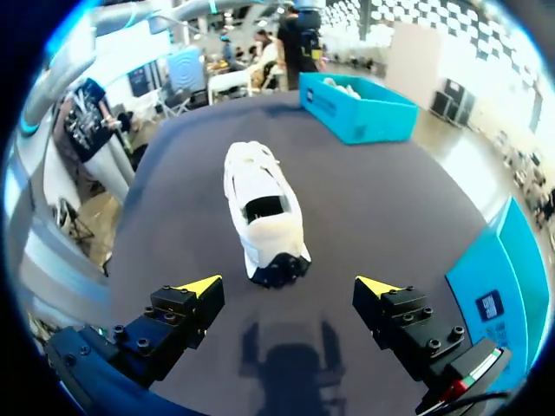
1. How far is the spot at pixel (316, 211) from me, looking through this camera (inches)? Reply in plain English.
That's 13.0 inches.
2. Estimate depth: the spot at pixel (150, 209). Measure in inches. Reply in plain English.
It's roughly 13.0 inches from the lens.
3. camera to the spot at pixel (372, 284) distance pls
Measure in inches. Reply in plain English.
Maybe 3.6 inches.
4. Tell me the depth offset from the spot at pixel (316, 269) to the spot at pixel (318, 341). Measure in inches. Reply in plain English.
Approximately -2.6 inches.
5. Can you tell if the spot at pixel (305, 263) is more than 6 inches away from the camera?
yes
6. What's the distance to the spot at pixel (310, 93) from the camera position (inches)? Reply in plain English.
Close to 21.5 inches.
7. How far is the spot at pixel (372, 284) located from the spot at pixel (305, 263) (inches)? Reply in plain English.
The distance is about 6.5 inches.
